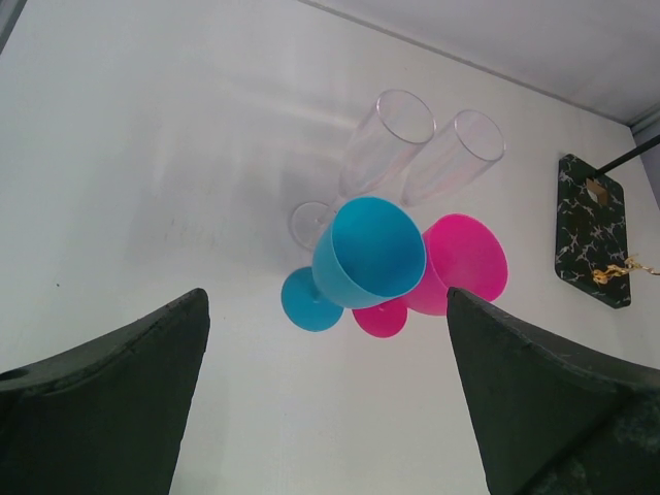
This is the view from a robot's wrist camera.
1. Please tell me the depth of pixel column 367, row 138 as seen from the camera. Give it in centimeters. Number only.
32.5
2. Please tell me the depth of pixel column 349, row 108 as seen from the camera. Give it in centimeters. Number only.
59.1
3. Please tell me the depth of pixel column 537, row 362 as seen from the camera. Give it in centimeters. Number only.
8.4
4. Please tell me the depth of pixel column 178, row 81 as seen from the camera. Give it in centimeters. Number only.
50.0
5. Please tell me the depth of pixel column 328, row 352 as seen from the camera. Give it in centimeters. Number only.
43.9
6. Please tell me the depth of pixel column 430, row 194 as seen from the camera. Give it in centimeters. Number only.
39.7
